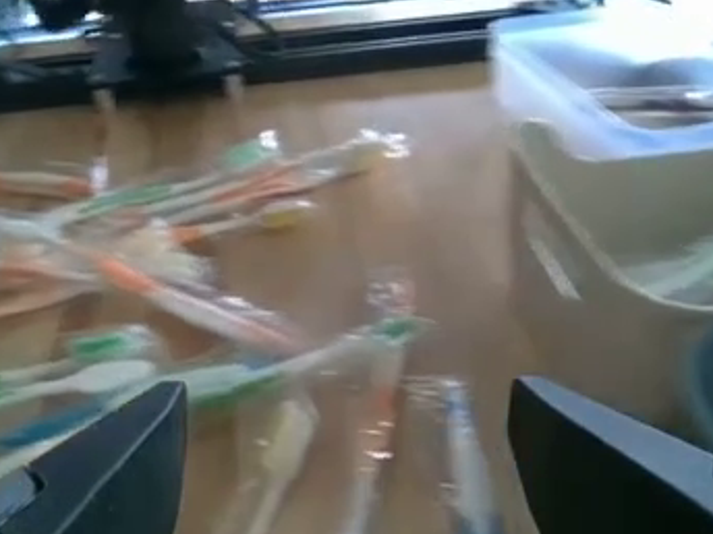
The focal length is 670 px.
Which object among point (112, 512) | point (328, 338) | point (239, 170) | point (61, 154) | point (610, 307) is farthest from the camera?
point (61, 154)

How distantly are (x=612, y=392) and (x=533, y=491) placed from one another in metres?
0.16

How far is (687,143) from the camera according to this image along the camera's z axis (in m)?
0.34

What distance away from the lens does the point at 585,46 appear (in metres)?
0.49

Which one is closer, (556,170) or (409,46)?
(556,170)

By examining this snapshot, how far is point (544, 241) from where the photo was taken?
0.27 m

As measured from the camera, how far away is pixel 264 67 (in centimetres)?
56.2

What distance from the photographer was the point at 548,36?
47.4 cm

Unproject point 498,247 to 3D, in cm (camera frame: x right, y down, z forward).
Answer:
(7.5, -1.0, 37.0)

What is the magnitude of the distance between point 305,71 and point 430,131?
14.4 cm

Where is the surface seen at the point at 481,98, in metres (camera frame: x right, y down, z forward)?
(0.095, -0.130, 0.532)

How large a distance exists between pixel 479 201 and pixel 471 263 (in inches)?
2.51

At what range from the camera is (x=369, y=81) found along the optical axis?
566mm

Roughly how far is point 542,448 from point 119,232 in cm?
31.9

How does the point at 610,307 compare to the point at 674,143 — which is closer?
the point at 610,307

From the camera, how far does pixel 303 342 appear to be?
30.8 centimetres

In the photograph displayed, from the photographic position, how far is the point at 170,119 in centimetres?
51.7

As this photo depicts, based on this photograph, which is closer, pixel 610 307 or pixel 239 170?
pixel 610 307

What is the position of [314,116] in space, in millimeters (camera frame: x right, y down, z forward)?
(-33, -113, 512)

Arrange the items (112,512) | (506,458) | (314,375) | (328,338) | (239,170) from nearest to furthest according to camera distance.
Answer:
(112,512), (506,458), (314,375), (328,338), (239,170)

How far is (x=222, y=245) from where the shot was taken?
14.66 inches

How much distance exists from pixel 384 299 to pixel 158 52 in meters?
0.33

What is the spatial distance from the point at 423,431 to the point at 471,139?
26.3 centimetres
